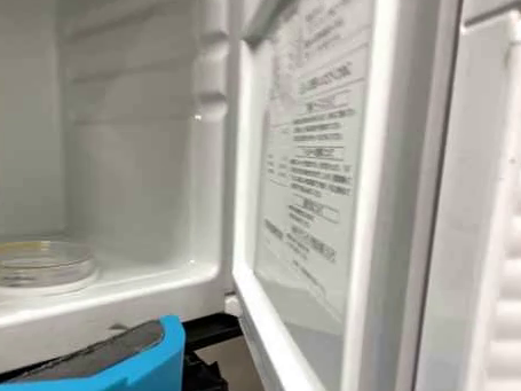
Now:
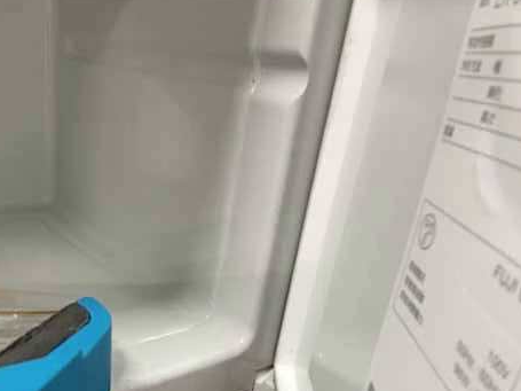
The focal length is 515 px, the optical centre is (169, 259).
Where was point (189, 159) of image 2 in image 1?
[164, 168]
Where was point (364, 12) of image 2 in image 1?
[247, 65]
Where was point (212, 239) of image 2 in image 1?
[184, 213]
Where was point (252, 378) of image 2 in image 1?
[223, 300]
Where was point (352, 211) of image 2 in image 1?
[257, 165]
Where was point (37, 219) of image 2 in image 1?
[56, 239]
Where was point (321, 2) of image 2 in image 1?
[226, 64]
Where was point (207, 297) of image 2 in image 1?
[186, 253]
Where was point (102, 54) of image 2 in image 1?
[97, 116]
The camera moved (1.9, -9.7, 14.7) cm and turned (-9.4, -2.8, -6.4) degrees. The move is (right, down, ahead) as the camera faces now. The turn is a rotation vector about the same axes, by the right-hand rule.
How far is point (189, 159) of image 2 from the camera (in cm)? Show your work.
Same point in image 1: (164, 168)
Lens distortion: small
Corrected for the turn = (164, 168) rotated by (9.4, 2.8, 6.4) degrees = (205, 79)
Shift in y = 79 - 159 = -80 px
Pixels from centre = 79 - 259 = -180 px
Depth = (focal length × move down - pixels from centre × move ahead) / shift = (515 × (-9.7) - (-180) × 14.7) / (-80) = (-4995.5 - (-2646)) / (-80) = -2349.5 / (-80) = 29.4 cm
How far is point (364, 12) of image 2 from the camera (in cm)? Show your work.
Same point in image 1: (247, 65)
Lens distortion: small
Corrected for the turn = (247, 65) rotated by (9.4, 2.8, 6.4) degrees = (308, -29)
Shift in x = 308 - 364 = -56 px
Pixels from centre = 308 - 169 = 139 px
Depth = (focal length × move right - pixels from centre × move ahead) / shift = (515 × 1.9 - 139 × 14.7) / (-56) = (978.5 - 2043.3) / (-56) = -1064.8 / (-56) = 19.0 cm
